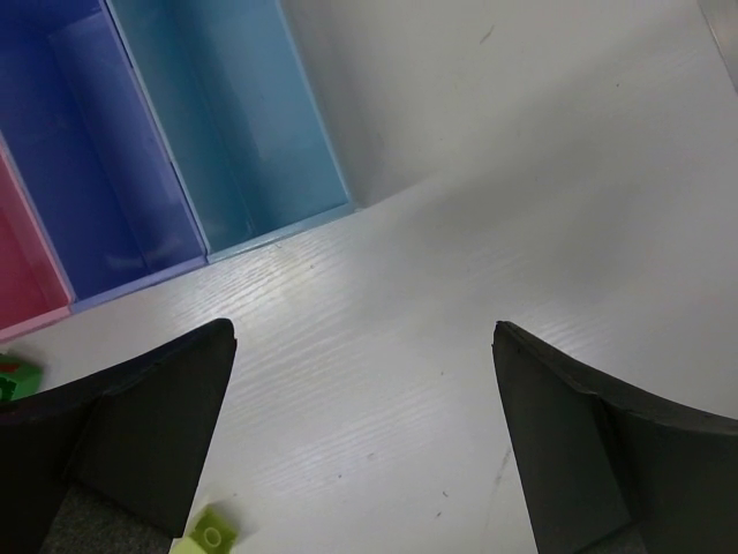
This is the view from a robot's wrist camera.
Q: Point to the light blue bin.
A: (230, 128)
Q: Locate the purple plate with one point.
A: no purple plate in view
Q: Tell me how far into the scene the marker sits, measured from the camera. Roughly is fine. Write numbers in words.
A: marker not found
Q: Is there a yellow-green brick in view? Return a boolean.
A: true
